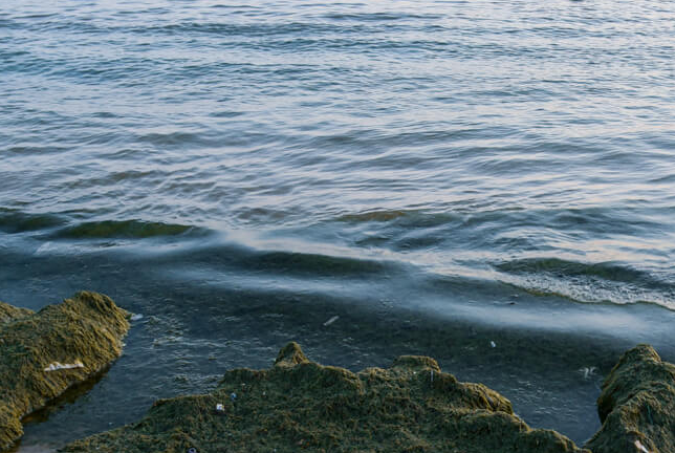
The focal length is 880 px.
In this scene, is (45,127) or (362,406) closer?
(362,406)

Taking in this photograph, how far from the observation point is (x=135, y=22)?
17.6m

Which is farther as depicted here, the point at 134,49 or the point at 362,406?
the point at 134,49

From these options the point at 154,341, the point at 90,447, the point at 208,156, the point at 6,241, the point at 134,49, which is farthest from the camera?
the point at 134,49

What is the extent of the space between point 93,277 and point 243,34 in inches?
379

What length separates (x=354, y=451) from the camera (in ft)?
15.3

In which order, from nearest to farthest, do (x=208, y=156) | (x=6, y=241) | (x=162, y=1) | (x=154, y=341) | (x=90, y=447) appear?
(x=90, y=447) < (x=154, y=341) < (x=6, y=241) < (x=208, y=156) < (x=162, y=1)

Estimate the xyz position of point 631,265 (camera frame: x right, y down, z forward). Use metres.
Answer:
(2.41, 0.33, 6.96)

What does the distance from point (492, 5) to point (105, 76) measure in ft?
25.5

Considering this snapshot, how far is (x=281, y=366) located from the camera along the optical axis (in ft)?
17.6

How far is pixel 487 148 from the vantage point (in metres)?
9.89

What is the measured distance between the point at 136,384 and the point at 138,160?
4.78m

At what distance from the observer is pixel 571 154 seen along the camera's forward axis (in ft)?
31.1

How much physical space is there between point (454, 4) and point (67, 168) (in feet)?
33.0

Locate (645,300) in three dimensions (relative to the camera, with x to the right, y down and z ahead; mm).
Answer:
(2340, 567, 6460)

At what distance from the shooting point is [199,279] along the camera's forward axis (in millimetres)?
7321

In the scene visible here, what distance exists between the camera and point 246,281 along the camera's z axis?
7231 mm

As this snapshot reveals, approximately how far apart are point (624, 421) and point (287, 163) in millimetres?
6024

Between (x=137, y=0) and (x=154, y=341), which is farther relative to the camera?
(x=137, y=0)

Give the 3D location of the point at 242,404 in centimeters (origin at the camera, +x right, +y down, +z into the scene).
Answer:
(-52, 101, 515)

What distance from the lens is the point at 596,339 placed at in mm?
5936

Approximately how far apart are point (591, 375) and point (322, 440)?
75.0 inches

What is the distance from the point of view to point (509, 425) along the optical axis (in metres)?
4.55
